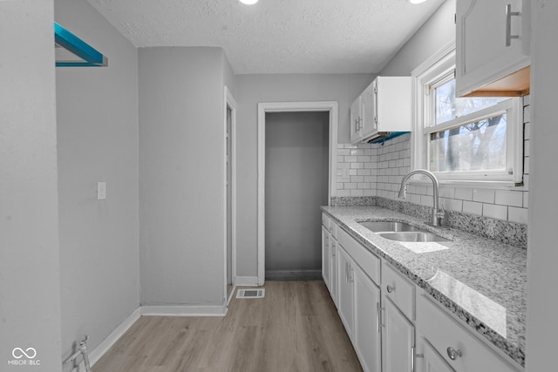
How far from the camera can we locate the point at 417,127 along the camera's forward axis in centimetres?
235

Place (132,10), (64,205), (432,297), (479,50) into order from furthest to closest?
(132,10), (64,205), (479,50), (432,297)

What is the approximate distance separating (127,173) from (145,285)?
1.06 m

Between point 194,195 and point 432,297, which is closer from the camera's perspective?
point 432,297

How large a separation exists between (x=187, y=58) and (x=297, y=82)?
1252 mm

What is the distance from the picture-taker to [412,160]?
2.40 m

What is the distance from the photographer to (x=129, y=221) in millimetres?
2498

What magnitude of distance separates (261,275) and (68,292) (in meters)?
1.97

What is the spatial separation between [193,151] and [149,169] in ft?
1.46

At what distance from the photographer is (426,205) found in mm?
2199

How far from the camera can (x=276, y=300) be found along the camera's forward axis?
2.96 m

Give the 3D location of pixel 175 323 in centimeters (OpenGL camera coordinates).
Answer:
(-91, -121, -251)

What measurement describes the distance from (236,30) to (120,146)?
1.34 metres

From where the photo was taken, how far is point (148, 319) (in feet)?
8.48

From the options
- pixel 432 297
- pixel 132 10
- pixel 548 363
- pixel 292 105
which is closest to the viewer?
pixel 548 363

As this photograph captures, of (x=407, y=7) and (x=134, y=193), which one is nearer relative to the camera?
(x=407, y=7)

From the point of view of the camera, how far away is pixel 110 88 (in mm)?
2178

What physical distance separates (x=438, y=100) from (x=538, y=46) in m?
2.04

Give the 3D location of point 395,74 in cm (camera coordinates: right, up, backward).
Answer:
(113, 108, -277)

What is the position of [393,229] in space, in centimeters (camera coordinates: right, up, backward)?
(94, -36, -235)

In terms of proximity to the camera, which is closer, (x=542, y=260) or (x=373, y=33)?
(x=542, y=260)

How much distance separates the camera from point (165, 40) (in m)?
2.51

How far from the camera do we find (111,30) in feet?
7.22
